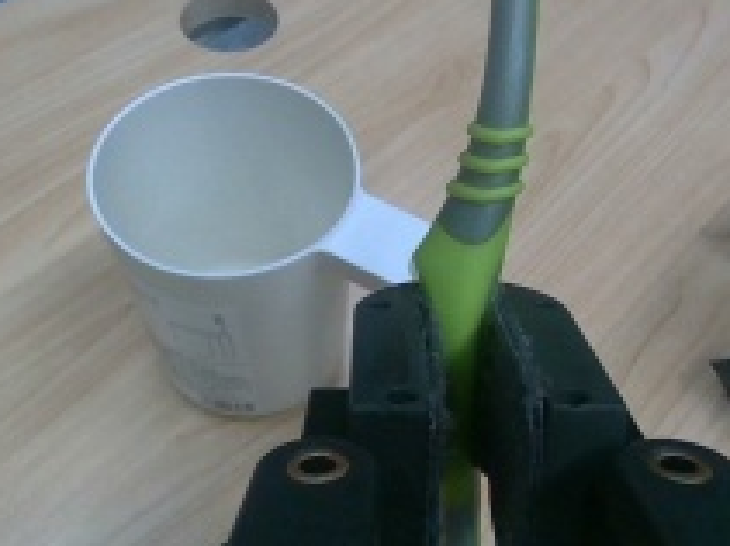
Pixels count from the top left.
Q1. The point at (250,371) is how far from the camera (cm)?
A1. 23.7 centimeters

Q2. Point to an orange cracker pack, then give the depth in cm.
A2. I can't spot any orange cracker pack.

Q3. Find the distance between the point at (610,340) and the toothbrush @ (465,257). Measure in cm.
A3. 22.3 centimeters

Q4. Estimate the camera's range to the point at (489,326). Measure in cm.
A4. 10.1 centimeters

